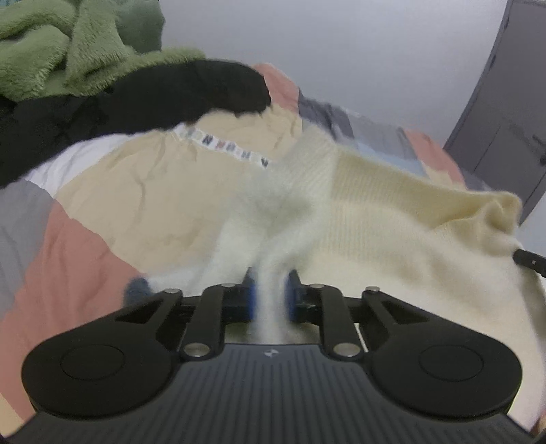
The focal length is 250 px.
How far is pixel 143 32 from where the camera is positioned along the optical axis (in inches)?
13.88

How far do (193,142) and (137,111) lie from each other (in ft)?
0.292

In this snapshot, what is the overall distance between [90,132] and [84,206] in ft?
0.405

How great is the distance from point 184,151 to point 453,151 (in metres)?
1.873

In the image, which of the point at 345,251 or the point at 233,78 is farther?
the point at 233,78

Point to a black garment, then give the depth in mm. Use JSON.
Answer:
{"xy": [137, 99], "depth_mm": 271}

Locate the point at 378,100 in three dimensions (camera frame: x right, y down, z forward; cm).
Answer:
(64.2, -72.0, 139.6)

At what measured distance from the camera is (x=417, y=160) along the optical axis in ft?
1.614

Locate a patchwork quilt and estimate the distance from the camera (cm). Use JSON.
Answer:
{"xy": [68, 260], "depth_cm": 13.7}

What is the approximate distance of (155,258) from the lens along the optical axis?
17.3cm

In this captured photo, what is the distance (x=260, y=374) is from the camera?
0.052m

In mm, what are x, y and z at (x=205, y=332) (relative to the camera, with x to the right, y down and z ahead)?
(-21, 34, 68)

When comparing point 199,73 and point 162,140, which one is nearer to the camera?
point 162,140

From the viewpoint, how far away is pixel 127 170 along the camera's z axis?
23.0 centimetres

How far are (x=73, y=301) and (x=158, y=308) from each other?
0.096m

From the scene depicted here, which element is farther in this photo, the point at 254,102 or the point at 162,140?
the point at 254,102

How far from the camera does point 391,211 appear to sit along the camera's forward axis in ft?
0.650

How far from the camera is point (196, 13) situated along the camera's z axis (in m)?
1.092

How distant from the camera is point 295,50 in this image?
4.099ft
